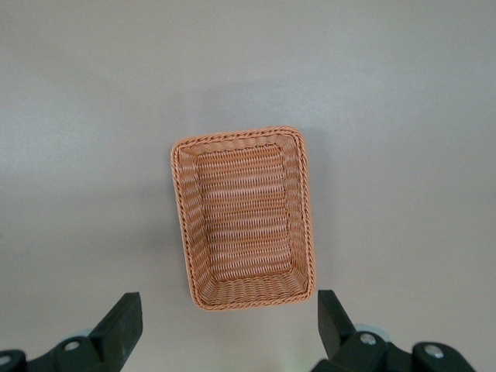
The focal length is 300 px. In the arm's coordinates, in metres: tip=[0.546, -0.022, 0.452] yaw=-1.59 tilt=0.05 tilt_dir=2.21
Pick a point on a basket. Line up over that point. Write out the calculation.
Basket: pixel (242, 181)
Where the gripper would land: (251, 184)
Offset right in the picture ~ -0.018 m
Offset up in the picture ~ 0.006 m
Picture right, in the arm's axes = (cos(yaw), sin(yaw)) = (cos(-1.59), sin(-1.59)) = (-0.019, -1.000)
Picture up, in the arm's axes = (-sin(yaw), cos(yaw)) = (1.000, -0.019)
Move = offset right * picture right + offset up * picture up = -0.018 * (-0.019, -1.000) + 0.006 * (1.000, -0.019) = (0.006, 0.018) m
New position = tip + move = (0.546, -0.022) + (0.006, 0.018) = (0.552, -0.004) m
Length of the move = sqrt(0.006**2 + 0.018**2) = 0.019 m
Lined up to begin with (within 0.02 m)? 0.019 < 0.02, so yes
